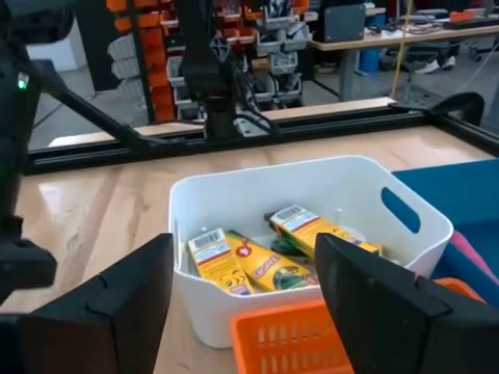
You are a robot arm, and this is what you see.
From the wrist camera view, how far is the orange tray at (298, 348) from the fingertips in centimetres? The orange tray at (298, 348) lies roughly 14.6 cm from the fingertips.
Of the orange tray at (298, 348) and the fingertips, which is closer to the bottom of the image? The orange tray at (298, 348) is nearer the bottom of the image than the fingertips.
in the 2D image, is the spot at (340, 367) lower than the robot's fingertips Yes.
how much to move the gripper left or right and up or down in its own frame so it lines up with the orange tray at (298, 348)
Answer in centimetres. The alignment correction needed for the orange tray at (298, 348) in the end effector's frame is 4.6 cm to the right and 11.8 cm down.
